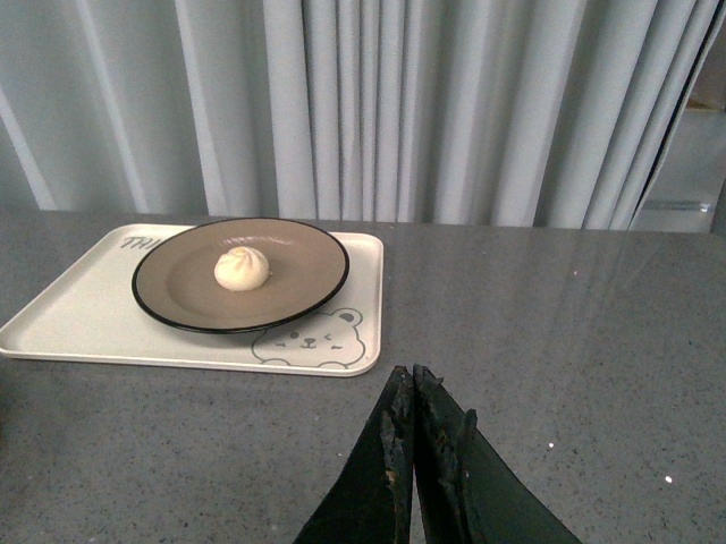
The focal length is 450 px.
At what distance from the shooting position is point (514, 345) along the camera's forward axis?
17.76 inches

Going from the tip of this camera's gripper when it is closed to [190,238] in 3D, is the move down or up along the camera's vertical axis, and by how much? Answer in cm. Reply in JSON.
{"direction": "up", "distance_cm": 6.9}

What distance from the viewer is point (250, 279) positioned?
0.478m

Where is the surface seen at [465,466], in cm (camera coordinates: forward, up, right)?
(6.8, -2.8, 1.5)

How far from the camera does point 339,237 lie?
625 millimetres

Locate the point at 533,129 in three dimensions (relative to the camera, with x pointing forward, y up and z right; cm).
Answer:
(59.5, 19.6, 22.6)

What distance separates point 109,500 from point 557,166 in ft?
2.120

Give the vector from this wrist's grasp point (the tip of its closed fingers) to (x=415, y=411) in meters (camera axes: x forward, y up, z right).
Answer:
(-0.018, -0.002, 0.002)

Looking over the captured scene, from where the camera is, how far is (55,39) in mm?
583

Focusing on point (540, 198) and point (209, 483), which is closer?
point (209, 483)

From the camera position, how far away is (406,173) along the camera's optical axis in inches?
25.04

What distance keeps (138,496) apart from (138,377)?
0.122m

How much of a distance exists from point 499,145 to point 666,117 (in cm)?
20.4

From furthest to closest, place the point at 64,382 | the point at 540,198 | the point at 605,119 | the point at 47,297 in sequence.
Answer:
the point at 540,198, the point at 605,119, the point at 47,297, the point at 64,382

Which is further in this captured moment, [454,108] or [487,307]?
[454,108]

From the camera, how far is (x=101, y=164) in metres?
0.683

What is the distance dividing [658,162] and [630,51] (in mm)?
167

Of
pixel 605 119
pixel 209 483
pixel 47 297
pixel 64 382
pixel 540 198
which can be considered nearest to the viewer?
pixel 209 483

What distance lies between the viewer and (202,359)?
16.53 inches

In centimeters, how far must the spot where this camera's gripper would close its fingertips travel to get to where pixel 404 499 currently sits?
4.0

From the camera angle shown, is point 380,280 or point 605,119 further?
point 605,119

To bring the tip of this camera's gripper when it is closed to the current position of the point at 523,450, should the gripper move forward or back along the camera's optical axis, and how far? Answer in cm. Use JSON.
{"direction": "forward", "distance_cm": 24.4}

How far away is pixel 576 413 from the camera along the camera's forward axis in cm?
37.7

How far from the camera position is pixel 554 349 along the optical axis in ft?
1.462

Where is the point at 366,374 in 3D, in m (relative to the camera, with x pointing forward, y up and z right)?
(0.408, -0.088, 0.003)

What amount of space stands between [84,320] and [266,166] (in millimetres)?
324

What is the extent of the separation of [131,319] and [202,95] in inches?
11.85
